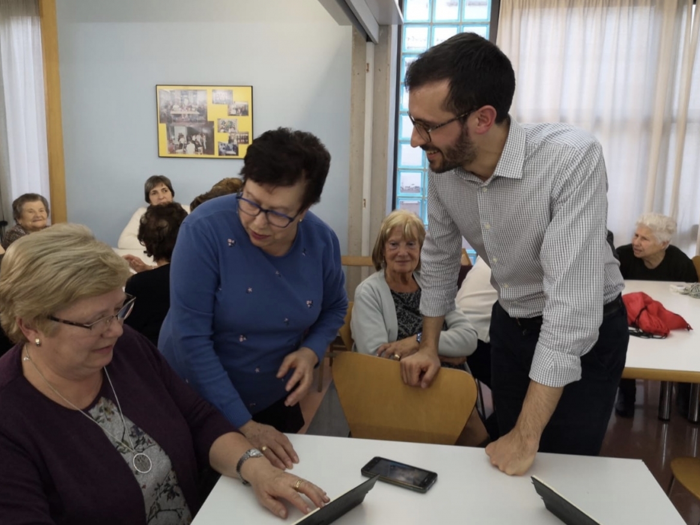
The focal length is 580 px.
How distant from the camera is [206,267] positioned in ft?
4.82

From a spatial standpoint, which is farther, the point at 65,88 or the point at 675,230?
the point at 65,88

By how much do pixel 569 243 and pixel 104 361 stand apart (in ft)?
3.38

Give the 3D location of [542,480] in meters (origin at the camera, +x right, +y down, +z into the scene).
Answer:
(0.42, 0.48, 1.27)

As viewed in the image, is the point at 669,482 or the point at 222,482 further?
the point at 669,482

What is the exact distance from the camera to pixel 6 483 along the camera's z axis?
105cm

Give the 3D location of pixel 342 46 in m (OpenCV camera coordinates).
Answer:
(-0.06, -1.78, 4.79)

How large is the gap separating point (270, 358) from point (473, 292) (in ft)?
5.45

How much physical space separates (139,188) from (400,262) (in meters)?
3.53

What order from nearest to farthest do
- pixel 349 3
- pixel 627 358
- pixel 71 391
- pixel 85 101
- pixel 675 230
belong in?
pixel 71 391 < pixel 627 358 < pixel 349 3 < pixel 675 230 < pixel 85 101

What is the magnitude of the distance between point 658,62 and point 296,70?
2893mm

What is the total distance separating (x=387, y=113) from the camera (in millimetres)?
4422

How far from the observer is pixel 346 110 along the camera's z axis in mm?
4879

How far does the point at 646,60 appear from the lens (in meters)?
4.60

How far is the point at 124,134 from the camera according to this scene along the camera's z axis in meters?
5.20

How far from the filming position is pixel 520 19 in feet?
15.1

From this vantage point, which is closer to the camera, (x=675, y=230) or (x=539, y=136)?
(x=539, y=136)

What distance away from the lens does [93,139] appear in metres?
5.26

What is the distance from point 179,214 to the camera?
8.47 ft

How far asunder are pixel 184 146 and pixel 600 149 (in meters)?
4.36

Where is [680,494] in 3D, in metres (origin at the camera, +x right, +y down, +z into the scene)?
(1.44, 1.01, 2.53)

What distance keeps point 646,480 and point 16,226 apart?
430 cm

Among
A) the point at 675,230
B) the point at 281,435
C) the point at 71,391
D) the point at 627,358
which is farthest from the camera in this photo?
the point at 675,230
